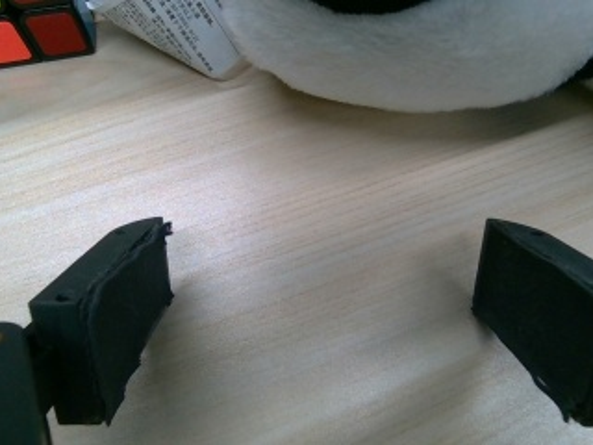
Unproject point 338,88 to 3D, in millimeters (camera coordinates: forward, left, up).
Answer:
(102, -10, 34)

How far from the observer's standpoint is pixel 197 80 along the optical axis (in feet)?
0.461

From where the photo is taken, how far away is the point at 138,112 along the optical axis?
134 mm

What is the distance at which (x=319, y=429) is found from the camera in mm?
92

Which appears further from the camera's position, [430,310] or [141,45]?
[141,45]

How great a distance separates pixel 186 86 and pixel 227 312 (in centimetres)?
8.2

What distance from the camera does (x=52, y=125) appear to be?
13.1cm

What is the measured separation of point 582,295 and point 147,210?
10.5 centimetres

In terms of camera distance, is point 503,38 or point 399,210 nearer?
point 503,38

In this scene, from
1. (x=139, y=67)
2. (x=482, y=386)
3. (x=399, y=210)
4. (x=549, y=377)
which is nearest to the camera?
(x=549, y=377)

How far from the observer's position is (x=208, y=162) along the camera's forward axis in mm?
125

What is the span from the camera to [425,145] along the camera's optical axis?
128 millimetres

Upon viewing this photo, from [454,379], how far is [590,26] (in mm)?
79

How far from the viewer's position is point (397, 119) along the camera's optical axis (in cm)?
13.4

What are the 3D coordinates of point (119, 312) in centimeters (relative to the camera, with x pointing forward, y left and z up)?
(6.5, 2.9, -1.5)

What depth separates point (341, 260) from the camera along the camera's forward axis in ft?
0.363

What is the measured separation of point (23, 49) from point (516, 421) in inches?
7.38

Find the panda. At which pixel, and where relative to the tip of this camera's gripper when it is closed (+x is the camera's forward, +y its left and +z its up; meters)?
(453, 47), offset (-0.034, -0.023, 0.042)
